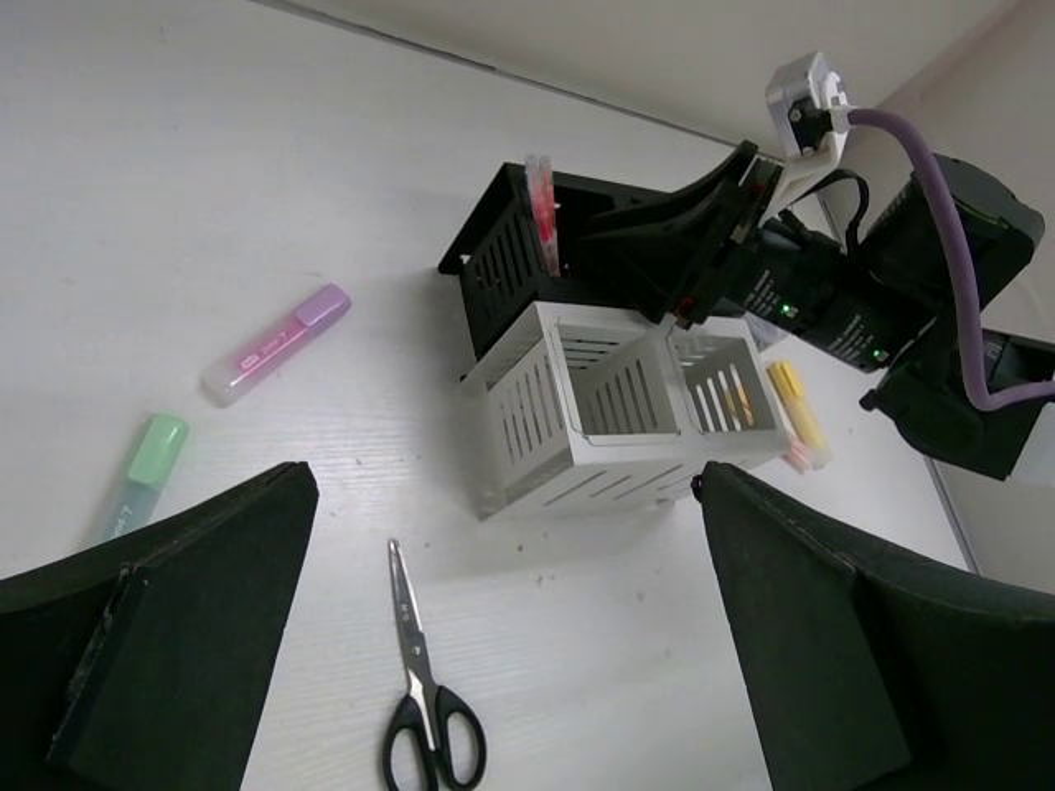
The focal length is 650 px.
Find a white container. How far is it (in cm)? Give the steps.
Location: (599, 404)
Edge pixels: (472, 419), (766, 383)
Size in pixels = sqrt((766 - 472)^2 + (419 - 383)^2) = 296 px
Real size ≈ 21.9 cm
Depth = focal length * real size / size in pixels = 650 * 21.9 / 296 = 48.1 cm
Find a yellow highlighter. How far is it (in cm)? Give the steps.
Location: (782, 371)
Edge pixels: (777, 360), (824, 466)
Size in pixels = sqrt((824 - 777)^2 + (466 - 360)^2) = 116 px
Real size ≈ 12.0 cm
Depth = focal length * real size / size in pixels = 650 * 12.0 / 116 = 67.2 cm
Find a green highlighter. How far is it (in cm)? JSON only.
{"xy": [137, 495], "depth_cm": 35.5}
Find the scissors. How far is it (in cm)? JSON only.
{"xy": [426, 709], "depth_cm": 39.1}
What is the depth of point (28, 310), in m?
0.376
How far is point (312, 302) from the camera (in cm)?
45.1
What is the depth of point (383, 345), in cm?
48.1
